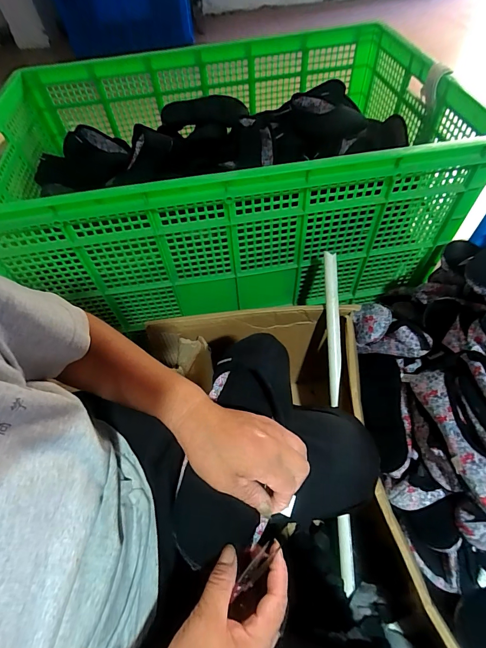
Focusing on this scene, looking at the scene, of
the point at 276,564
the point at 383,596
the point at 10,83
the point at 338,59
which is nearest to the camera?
the point at 276,564

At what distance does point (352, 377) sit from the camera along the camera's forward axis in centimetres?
61.5

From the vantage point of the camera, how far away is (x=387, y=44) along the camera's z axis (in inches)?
35.06

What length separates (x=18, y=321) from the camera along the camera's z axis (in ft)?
0.903

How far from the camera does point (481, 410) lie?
544 millimetres

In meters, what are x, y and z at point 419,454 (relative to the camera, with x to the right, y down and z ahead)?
(0.290, 0.215, 0.553)

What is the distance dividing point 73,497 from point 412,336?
0.620m

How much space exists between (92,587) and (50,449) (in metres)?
0.133

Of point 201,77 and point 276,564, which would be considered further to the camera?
point 201,77

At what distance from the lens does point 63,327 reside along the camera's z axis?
0.310 metres

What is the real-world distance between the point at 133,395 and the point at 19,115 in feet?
3.135

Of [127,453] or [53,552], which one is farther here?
[127,453]

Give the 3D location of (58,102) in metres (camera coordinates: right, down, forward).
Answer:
(-0.532, -0.638, 0.951)

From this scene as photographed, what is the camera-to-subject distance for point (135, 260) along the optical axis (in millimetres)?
667

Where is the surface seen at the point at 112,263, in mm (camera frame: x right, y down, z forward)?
(-263, -123, 667)

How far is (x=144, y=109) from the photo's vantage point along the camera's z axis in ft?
3.236

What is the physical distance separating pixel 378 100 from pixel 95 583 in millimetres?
1290

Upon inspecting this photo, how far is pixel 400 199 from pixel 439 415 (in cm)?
40.1

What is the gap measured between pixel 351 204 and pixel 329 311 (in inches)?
8.13

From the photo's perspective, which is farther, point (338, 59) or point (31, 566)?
point (338, 59)

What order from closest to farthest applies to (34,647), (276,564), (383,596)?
1. (34,647)
2. (276,564)
3. (383,596)

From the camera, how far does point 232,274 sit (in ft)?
2.398

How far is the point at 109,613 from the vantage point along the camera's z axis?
0.983 ft
